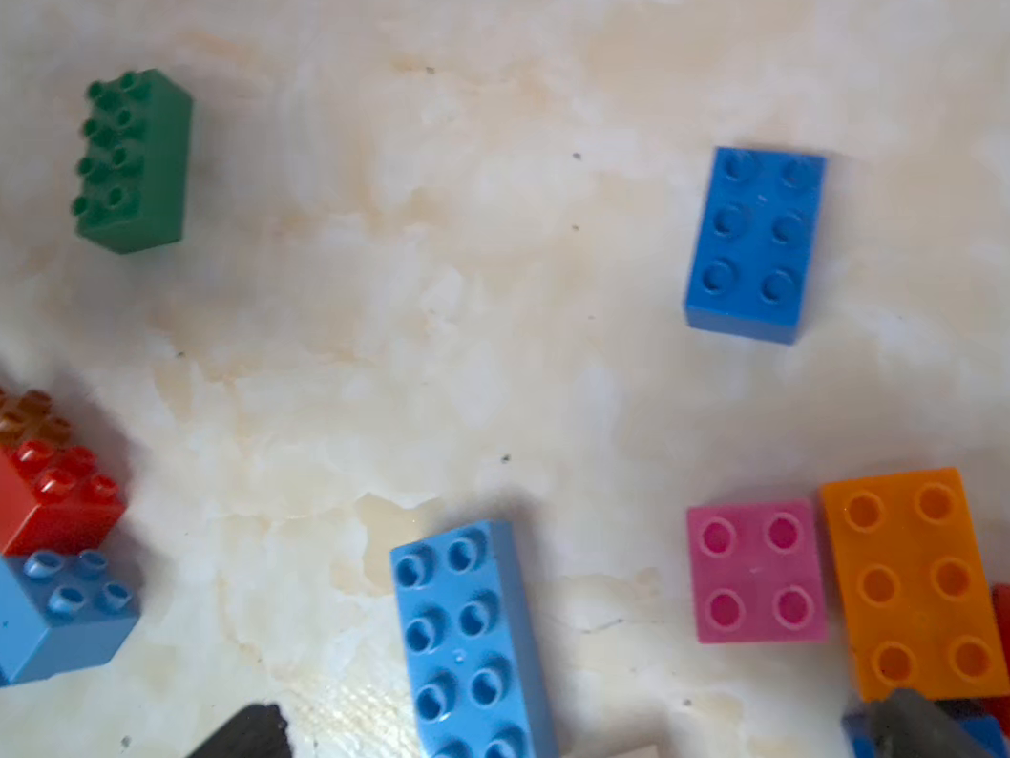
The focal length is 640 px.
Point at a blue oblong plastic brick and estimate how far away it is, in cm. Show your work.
Position in the image: (466, 632)
Endpoints: (408, 673), (536, 650)
Apparent span = √((536 - 408)² + (673 - 650)²) = 130 px
Real span ≈ 3.6 cm
Distance from the camera = focal length × real span / apparent span = 640 × 3.6 / 130 = 17.7 cm
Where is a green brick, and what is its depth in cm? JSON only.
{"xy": [129, 206], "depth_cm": 25.0}
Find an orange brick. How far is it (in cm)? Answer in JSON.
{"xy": [899, 520], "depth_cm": 16.4}
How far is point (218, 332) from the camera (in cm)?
25.2
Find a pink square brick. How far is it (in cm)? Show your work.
Position in the image: (752, 548)
Endpoints: (692, 578), (821, 569)
Apparent span = √((821 - 692)² + (578 - 569)²) = 129 px
Real span ≈ 3.3 cm
Distance from the camera = focal length × real span / apparent span = 640 × 3.3 / 129 = 16.4 cm
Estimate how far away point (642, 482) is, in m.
0.199
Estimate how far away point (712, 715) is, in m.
0.179
